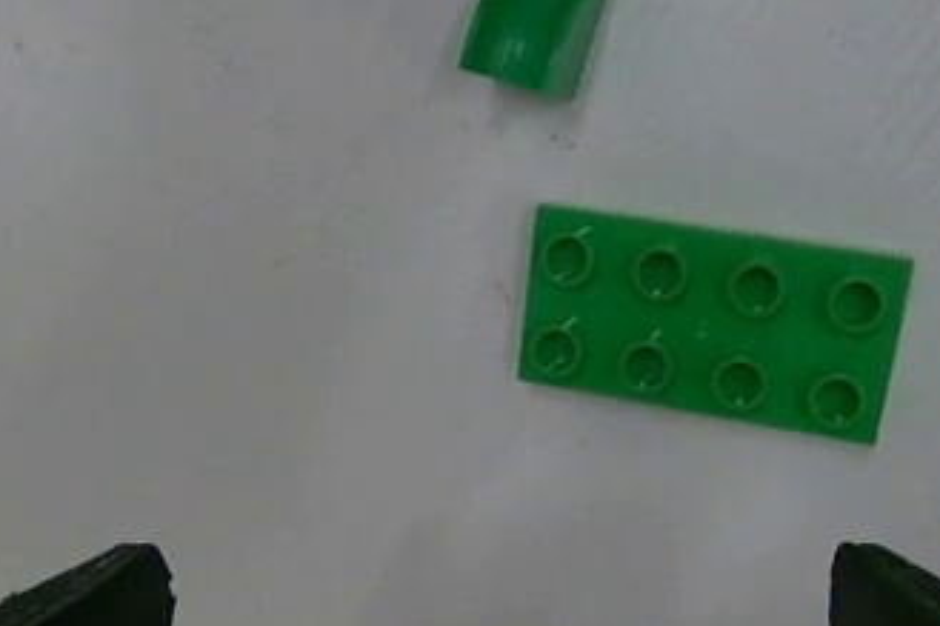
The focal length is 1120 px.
- the small dark green lego located at [701, 318] width across: 3.0 cm
- the small dark green lego located at [701, 318] z-depth: 18.8 cm
- the small dark green lego located at [701, 318] estimated length: 6.2 cm
